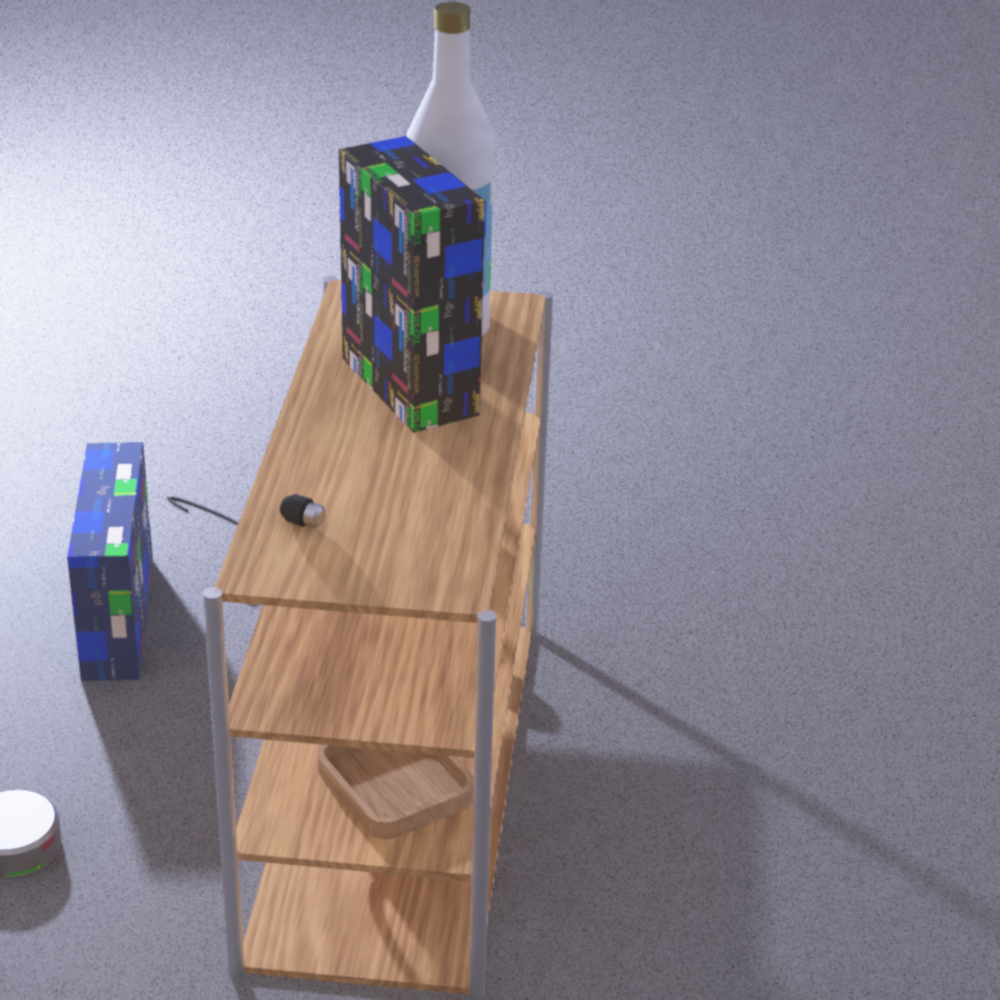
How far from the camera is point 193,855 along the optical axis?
1.88 m

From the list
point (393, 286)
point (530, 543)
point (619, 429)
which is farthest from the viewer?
point (619, 429)

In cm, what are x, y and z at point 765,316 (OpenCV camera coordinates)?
(35.6, -24.6, 276.8)

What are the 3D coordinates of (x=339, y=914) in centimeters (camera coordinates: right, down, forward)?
(-14.1, 36.5, 181.6)

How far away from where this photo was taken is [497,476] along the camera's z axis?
168.6 cm

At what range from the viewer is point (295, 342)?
267.7 centimetres

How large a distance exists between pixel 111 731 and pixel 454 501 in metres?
0.56

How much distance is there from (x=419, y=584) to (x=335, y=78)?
2017mm

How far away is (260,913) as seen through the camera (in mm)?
1815

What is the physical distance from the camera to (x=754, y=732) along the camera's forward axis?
80.68 inches

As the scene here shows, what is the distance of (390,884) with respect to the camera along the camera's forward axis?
1849 mm

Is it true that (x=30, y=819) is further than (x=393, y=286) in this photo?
Yes

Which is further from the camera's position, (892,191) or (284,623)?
(892,191)

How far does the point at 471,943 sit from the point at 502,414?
44.5cm

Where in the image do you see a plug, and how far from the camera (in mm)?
[302,511], 1608 mm

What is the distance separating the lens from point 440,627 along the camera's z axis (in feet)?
5.68

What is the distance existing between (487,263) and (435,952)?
0.61 metres

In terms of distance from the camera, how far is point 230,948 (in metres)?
1.74
